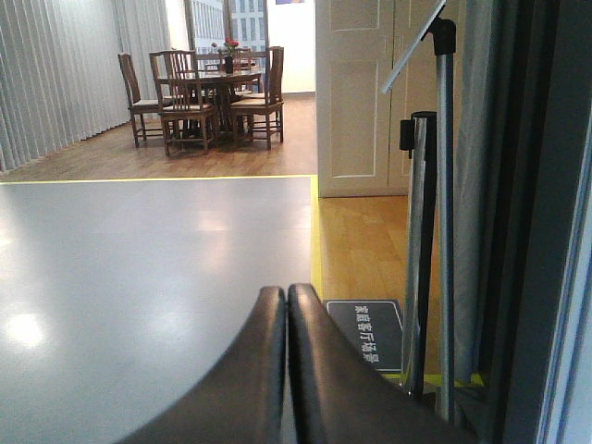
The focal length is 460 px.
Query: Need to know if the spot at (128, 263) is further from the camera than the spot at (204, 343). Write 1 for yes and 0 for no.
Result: 1
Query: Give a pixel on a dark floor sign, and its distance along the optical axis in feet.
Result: (365, 336), 5.6 ft
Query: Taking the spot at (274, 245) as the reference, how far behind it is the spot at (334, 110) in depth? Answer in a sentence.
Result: The camera's distance to the spot at (334, 110) is greater than its distance to the spot at (274, 245) by 2.0 ft.
